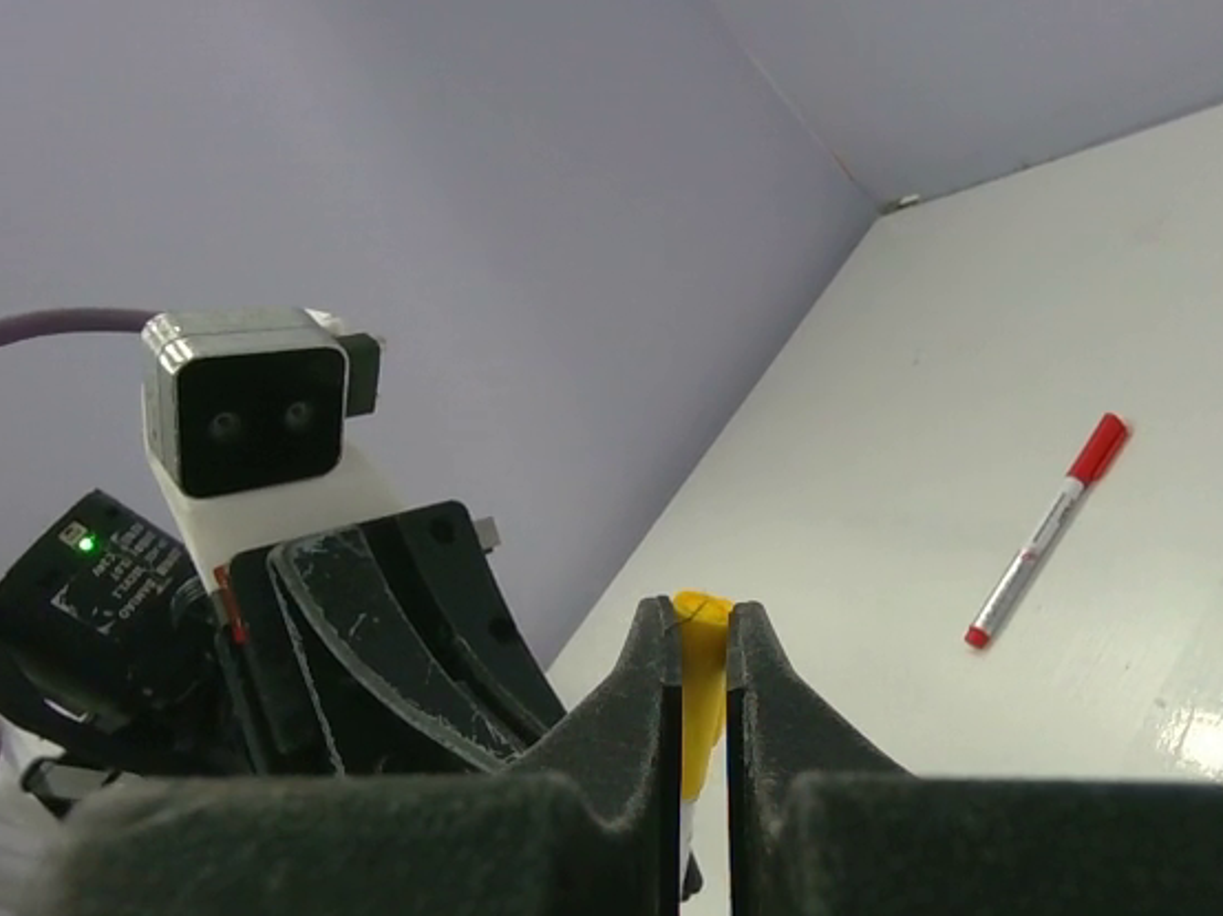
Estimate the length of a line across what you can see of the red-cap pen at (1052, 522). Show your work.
Real size ≈ 13.9 cm
Edges: (975, 644), (1119, 420)
Apparent size = √((1119 − 975)² + (644 − 420)²) = 266 px
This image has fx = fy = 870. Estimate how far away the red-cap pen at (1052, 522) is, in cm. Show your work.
Depth = focal length × real size / apparent size = 870 × 13.9 / 266 = 45.5 cm
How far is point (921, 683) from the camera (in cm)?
43.6
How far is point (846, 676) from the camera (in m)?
0.48
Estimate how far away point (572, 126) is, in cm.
77.6
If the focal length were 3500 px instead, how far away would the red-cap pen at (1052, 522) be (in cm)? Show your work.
Depth = focal length × real size / apparent size = 3500 × 13.9 / 266 = 182.9 cm
